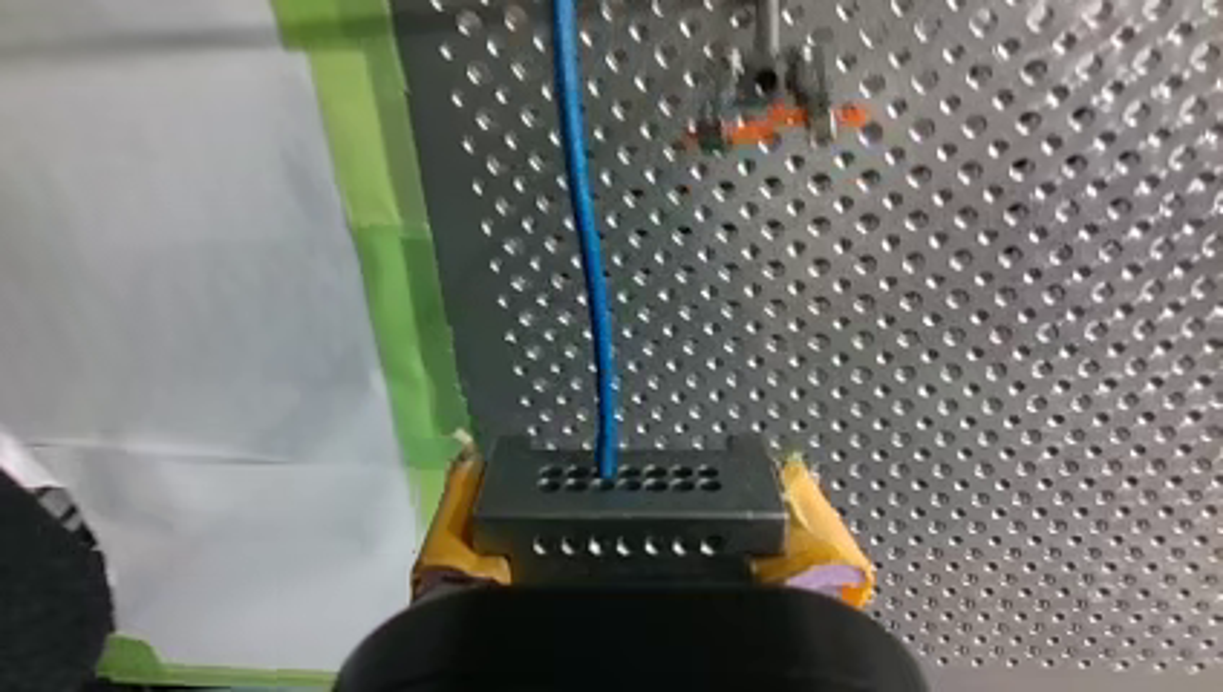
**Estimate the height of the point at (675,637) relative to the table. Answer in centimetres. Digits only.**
31.0

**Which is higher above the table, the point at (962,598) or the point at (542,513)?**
point at (542,513)

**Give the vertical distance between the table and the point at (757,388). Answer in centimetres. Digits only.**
0.0

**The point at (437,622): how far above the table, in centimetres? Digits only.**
31.1

